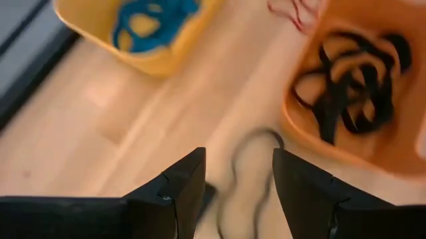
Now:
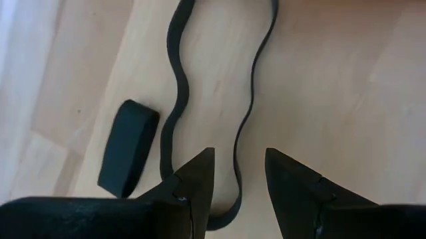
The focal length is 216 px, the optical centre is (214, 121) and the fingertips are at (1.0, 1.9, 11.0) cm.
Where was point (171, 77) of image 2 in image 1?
[228, 172]
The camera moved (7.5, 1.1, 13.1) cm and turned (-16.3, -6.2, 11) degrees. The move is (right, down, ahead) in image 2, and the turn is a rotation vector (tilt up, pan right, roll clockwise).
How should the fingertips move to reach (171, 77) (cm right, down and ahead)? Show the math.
Same point in image 1: (228, 172)
Lens distortion: small
Without the rotation = (228, 172) rotated by (16.3, 6.2, -11) degrees = (255, 104)
Parallax in x = 255 - 171 = 84 px
Pixels from centre = 255 - 214 = 41 px
Depth = (focal length * move right - pixels from centre * move ahead) / parallax = (216 * 7.5 - 41 * 13.1) / 84 = (1620 - 537.1) / 84 = 1082.9 / 84 = 12.9 cm
Right of the camera = (x - centre x) * depth / focal length = (171 - 214) * 12.9 / 216 = -2.6 cm
Down from the camera = (y - centre y) * depth / focal length = (77 - 121) * 12.9 / 216 = -2.6 cm
Offset = (right, down, depth) - fingertips = (-2.6, -2.6, 12.9) - (1.0, 1.9, 11.0) = (-3.6, -4.5, 1.9) cm
Between the fingers? no
